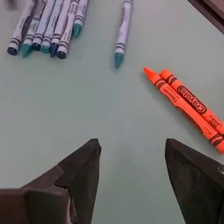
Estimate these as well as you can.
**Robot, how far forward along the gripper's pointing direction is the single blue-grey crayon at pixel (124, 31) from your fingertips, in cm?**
Roughly 11.9 cm ahead of the tips.

